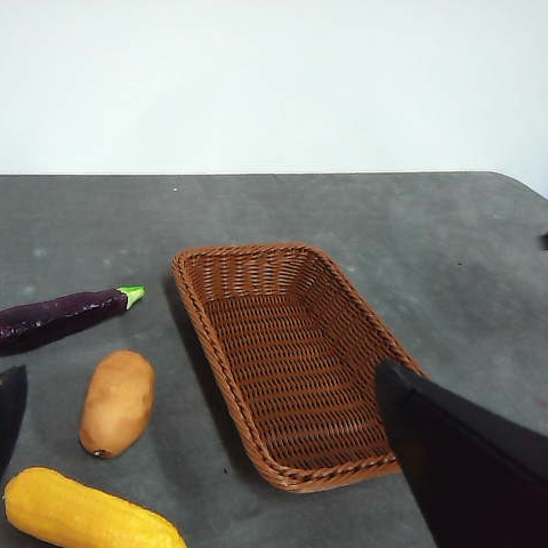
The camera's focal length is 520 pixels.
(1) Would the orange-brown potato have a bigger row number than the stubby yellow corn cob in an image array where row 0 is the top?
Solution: No.
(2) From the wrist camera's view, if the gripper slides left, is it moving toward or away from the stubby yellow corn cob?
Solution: Toward.
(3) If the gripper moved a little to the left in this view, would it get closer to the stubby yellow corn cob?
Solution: Yes.
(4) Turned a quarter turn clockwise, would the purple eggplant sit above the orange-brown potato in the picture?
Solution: Yes.
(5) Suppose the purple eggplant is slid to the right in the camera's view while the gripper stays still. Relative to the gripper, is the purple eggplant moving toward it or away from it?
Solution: Toward it.
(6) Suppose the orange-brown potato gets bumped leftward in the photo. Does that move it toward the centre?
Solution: No.
